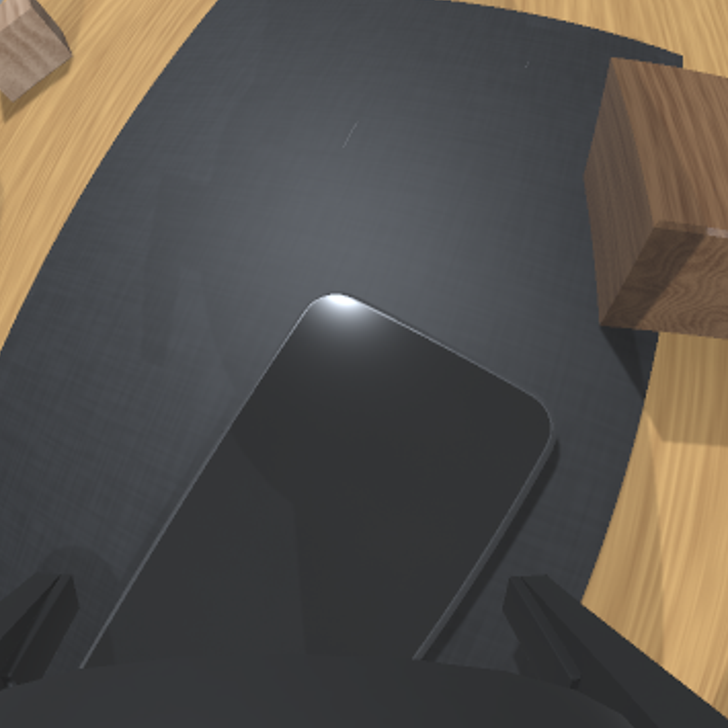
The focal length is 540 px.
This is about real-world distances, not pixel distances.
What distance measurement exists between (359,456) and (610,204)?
0.09 metres

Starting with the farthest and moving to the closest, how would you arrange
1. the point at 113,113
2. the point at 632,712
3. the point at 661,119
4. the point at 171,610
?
the point at 113,113, the point at 171,610, the point at 661,119, the point at 632,712

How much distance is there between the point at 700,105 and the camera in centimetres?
9.9

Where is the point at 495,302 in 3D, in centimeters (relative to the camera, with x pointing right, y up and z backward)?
(3.6, 1.7, -14.4)

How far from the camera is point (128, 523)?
0.460 ft

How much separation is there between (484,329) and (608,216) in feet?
0.15

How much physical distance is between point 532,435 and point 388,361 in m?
0.04

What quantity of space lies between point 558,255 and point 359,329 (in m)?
0.06

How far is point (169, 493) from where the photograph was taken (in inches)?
5.56

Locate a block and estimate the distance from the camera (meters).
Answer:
[704,206], 0.091 meters

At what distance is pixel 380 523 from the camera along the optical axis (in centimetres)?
12.2

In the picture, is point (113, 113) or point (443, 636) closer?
point (443, 636)

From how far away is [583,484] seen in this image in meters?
0.12

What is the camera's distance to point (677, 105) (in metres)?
0.10

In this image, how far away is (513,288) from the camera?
0.14 metres

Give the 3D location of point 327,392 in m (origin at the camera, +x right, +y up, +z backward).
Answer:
(-0.009, -0.007, -0.135)

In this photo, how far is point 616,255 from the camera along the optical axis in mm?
120

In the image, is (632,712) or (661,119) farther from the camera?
(661,119)

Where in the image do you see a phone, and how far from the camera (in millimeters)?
[339,499], 125 millimeters
